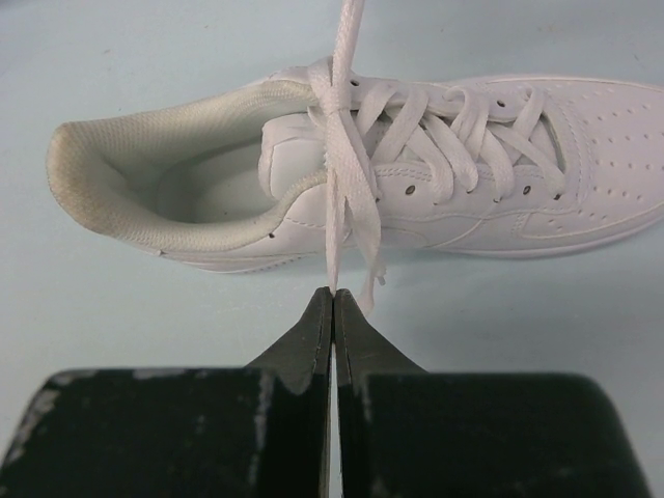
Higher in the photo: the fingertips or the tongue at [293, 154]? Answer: The tongue at [293, 154].
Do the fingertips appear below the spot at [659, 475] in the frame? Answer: No.
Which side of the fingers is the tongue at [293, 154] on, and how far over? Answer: Left by 0.014 meters.
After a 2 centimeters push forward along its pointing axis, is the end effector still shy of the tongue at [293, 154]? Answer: Yes.
